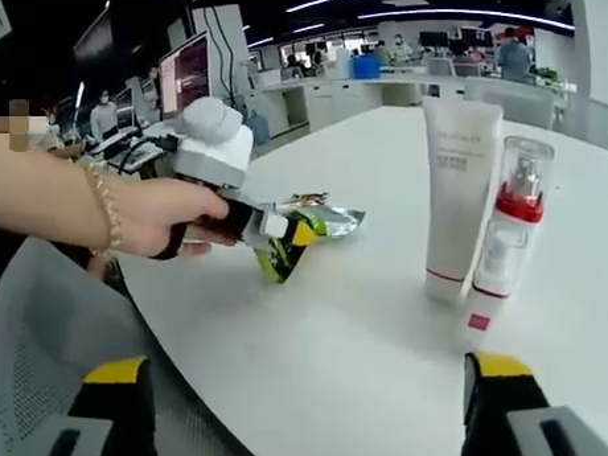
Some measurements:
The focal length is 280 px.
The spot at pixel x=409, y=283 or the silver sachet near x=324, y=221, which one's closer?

The spot at pixel x=409, y=283 sits closer.

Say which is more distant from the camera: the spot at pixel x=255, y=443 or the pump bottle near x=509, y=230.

The spot at pixel x=255, y=443 is more distant.

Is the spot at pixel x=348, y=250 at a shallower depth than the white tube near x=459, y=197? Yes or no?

no

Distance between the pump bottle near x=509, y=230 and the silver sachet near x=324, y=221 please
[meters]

Around 0.231 m.

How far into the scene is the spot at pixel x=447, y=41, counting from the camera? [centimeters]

About 345.4 cm from the camera.

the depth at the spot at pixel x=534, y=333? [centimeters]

Somewhere near 18.1 cm.

